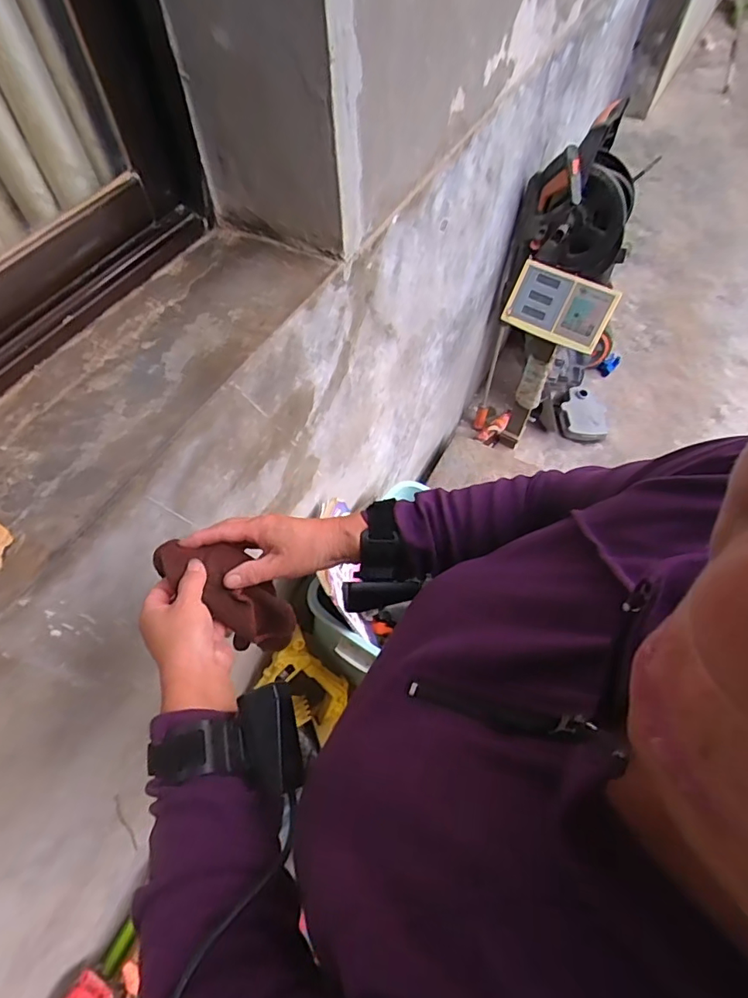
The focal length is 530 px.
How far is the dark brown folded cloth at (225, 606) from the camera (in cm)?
48.5
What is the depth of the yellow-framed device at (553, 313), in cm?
119.9
